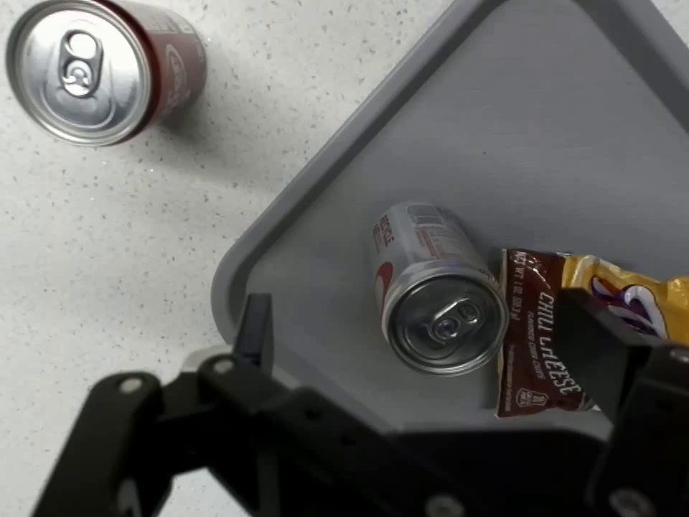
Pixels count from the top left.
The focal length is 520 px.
1. quick check: the chip bag at pixel (532, 324) or the surface at (237, 380) closer to cam?
surface at (237, 380)
2. What is the distance between the camera and the grey can at pixel (436, 291), in m? Leave out the unit.
0.231
3. Which would the camera see as farther away: the surface at (171, 164) or the surface at (171, 343)?
surface at (171, 343)
4. Can you tell how far the surface at (72, 392) is from the camera, in m? Leave out the unit.
0.370
5. Tell me the distance from the camera to the surface at (170, 273). In m, please. Leave out the unit.
0.337
6. Looking at this photo, what's the depth of the surface at (446, 121), in m? Leave out the unit.
0.305
7. What is the depth value of the surface at (16, 314), in m? Leave out the unit.
0.343
